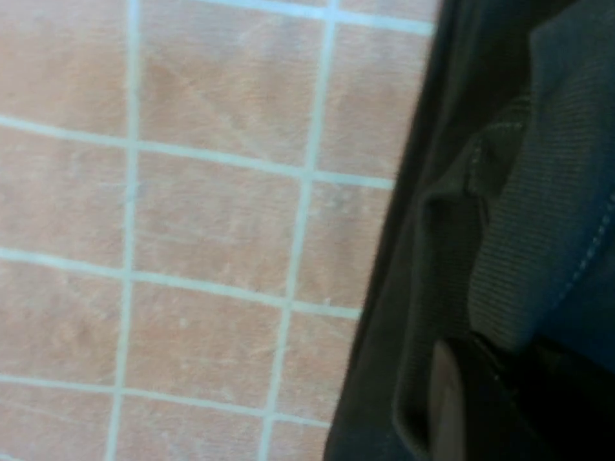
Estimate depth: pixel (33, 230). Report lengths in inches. 6.5 in
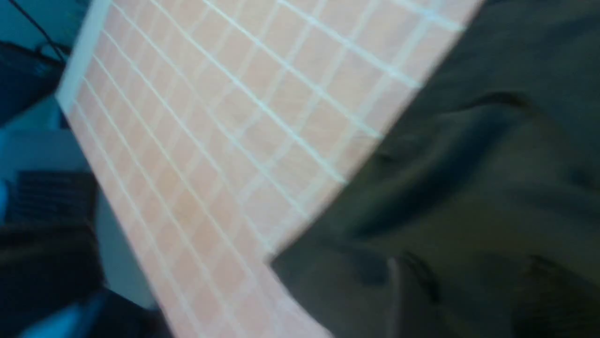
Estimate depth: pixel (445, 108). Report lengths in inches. 9.8 in
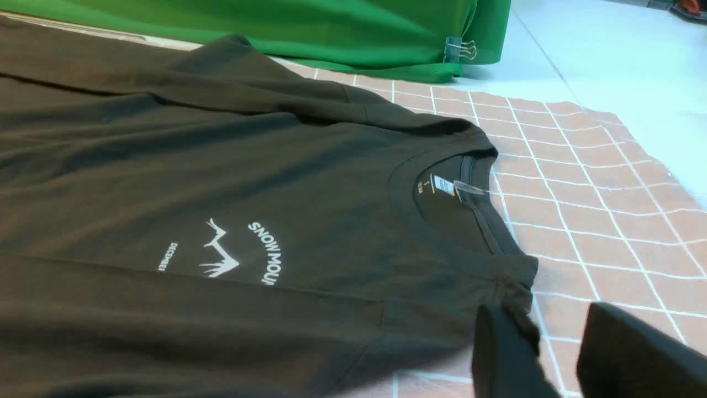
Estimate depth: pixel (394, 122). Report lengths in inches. 19.1 in
